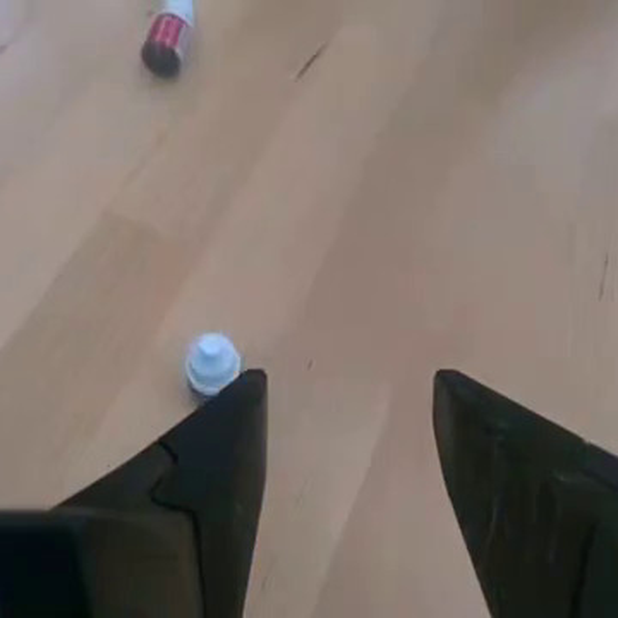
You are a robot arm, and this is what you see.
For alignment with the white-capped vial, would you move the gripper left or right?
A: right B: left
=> B
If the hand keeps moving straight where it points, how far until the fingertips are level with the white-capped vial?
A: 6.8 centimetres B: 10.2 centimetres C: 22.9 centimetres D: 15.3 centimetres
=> A
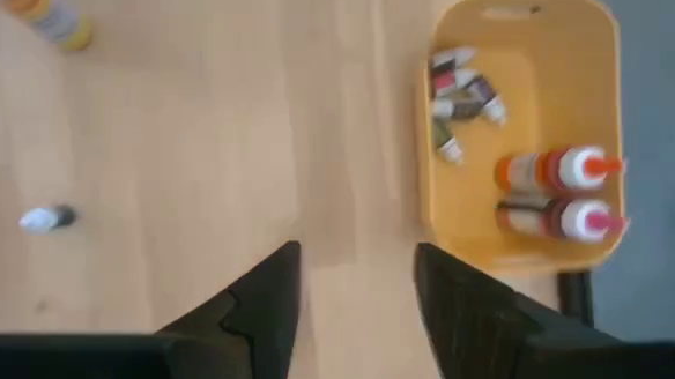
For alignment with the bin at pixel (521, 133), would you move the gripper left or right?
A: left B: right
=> B
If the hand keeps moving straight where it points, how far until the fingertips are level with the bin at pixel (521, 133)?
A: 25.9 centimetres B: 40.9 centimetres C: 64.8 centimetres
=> A
